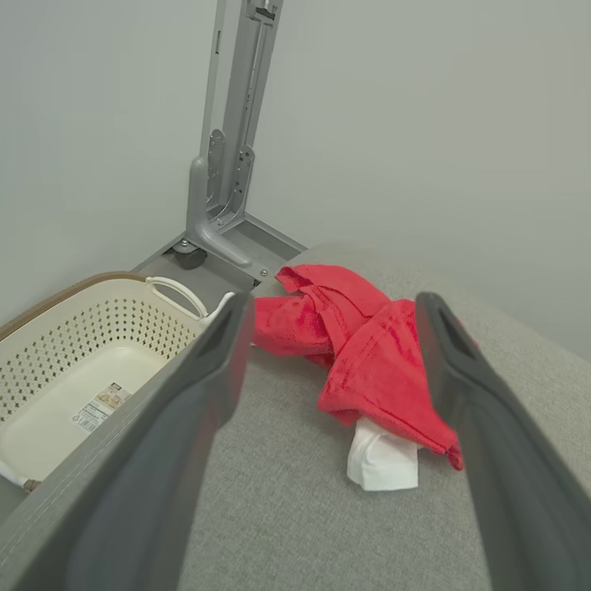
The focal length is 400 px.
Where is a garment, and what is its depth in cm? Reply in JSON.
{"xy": [336, 325], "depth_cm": 30.5}
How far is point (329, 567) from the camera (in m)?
0.239
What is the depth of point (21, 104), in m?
0.387
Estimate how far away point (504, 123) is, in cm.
62.9
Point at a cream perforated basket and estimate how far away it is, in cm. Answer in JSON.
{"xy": [77, 354], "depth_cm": 57.7}
